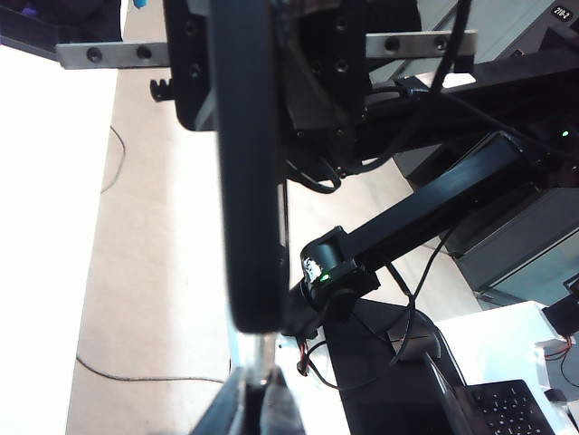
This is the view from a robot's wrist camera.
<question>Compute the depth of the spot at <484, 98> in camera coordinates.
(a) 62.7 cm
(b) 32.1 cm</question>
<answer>b</answer>
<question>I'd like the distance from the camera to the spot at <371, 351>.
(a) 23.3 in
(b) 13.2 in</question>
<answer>a</answer>
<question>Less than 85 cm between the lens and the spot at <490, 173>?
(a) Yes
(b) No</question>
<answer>a</answer>
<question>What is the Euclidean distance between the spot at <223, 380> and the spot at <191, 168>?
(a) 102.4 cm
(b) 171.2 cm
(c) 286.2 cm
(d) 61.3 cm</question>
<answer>a</answer>
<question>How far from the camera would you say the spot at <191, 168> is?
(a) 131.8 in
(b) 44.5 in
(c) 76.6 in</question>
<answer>c</answer>
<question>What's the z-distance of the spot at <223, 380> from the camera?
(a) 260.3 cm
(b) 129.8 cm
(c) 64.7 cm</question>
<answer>b</answer>
